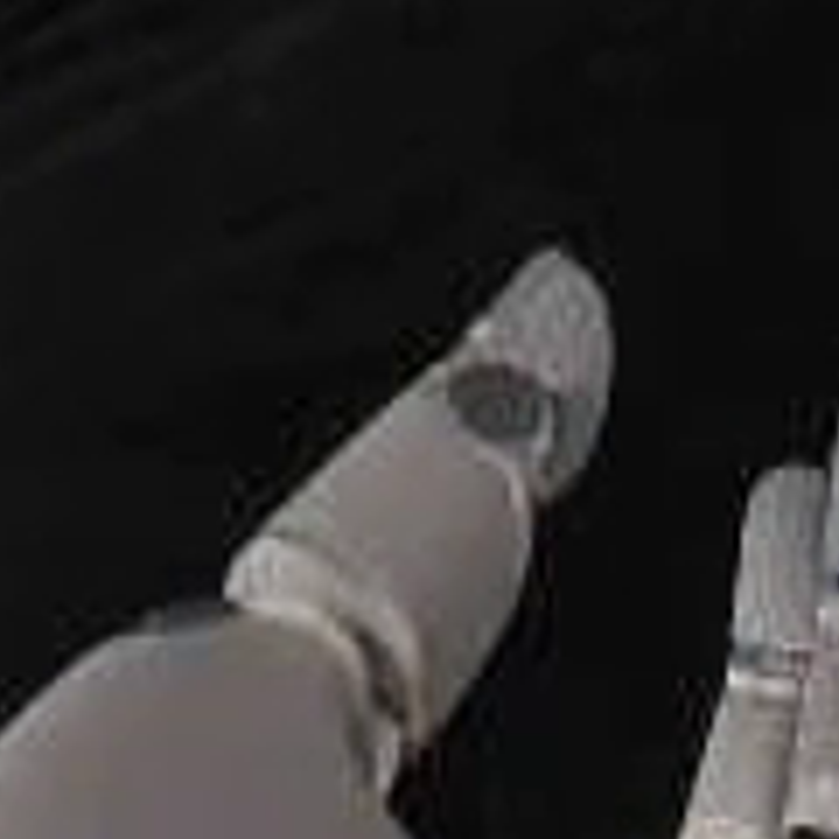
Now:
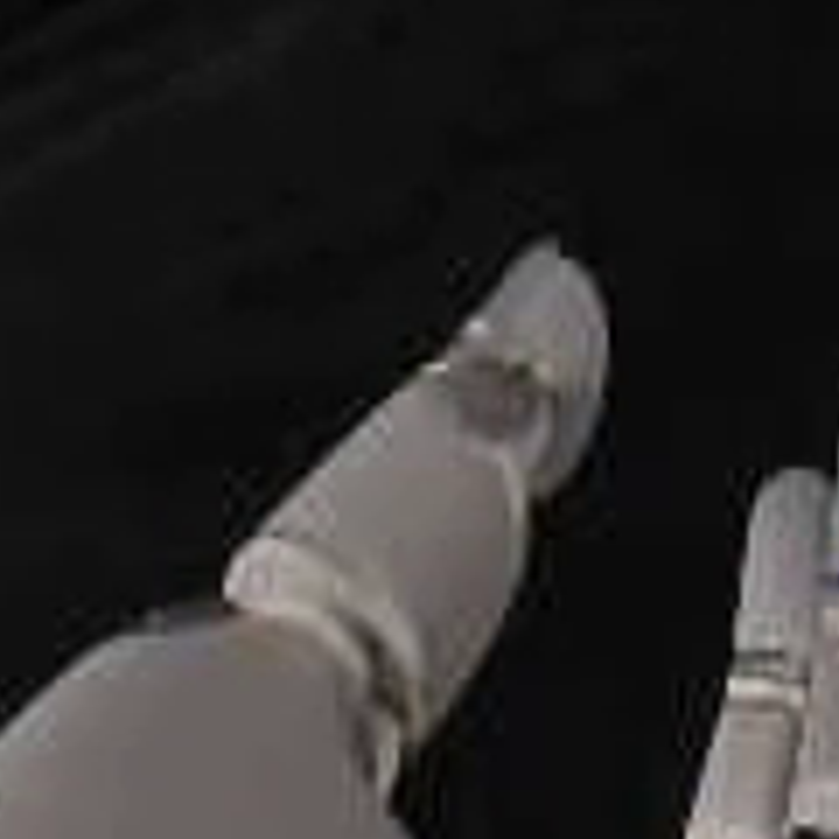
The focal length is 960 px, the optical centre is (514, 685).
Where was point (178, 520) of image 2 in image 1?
[181, 518]
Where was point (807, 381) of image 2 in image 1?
[806, 374]
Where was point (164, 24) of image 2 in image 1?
[185, 16]
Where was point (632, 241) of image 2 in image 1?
[639, 239]
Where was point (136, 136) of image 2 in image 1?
[158, 126]
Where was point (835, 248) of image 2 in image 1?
out of view
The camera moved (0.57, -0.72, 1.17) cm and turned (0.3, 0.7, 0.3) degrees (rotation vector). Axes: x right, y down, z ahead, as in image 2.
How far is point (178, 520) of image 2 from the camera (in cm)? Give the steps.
Match in image 1: (181, 518)
Lens distortion: too large to triangulate
Depth by eye ≈ 81.0 cm
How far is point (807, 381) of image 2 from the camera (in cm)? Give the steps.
Match in image 1: (806, 374)
Lens distortion: too large to triangulate
Depth by eye ≈ 71.1 cm
